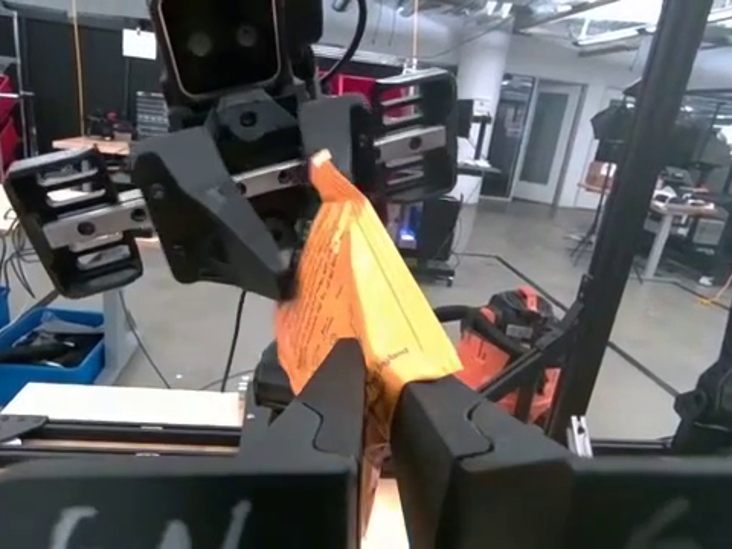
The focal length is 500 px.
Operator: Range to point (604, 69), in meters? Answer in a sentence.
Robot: The depth of point (604, 69) is 4.972 meters.
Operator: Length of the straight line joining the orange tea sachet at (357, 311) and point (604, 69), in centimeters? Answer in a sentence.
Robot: The real-world distance between the orange tea sachet at (357, 311) and point (604, 69) is approximately 575.7 centimeters.
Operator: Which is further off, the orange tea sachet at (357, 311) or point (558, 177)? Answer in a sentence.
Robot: Ranking the orange tea sachet at (357, 311) and point (558, 177) by depth, the farther comes out as point (558, 177).
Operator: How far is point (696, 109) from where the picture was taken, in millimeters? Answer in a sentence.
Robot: From where the picture was taken, point (696, 109) is about 4772 millimeters away.
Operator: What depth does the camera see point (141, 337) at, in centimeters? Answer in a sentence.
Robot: Along the camera's viewing axis, point (141, 337) is 255.3 centimeters out.
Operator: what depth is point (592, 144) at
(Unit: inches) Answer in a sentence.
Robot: Seen from the camera, point (592, 144) lies at a depth of 201.9 inches.
